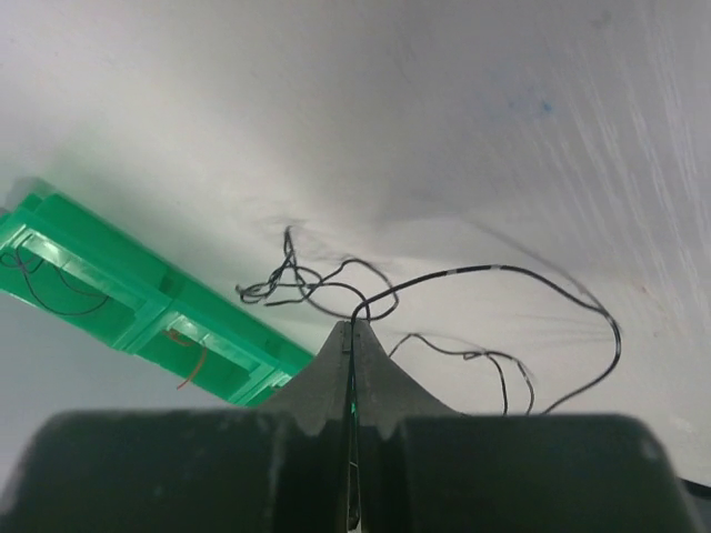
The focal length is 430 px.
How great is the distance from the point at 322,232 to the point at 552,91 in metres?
0.110

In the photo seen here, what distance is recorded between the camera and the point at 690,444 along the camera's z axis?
207 mm

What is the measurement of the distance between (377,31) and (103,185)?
22.4 cm

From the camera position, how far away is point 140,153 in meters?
0.182

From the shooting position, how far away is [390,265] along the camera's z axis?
173mm

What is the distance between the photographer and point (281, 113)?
117 mm

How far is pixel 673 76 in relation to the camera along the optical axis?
0.066 metres

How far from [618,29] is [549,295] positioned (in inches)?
3.61

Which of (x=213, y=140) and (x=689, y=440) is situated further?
(x=689, y=440)

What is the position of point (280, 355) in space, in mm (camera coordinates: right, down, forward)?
(-74, 81, 423)

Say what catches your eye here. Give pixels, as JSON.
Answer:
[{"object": "cable", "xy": [516, 269]}]

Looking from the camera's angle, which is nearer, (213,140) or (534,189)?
(534,189)

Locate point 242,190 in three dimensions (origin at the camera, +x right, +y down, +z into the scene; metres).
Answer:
(-0.045, -0.032, 0.171)

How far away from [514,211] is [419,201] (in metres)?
0.027

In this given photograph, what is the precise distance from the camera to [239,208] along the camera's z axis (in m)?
0.188

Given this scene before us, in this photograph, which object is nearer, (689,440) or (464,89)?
(464,89)

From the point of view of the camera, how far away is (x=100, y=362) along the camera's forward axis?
0.630 meters

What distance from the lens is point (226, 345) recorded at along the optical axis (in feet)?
1.270
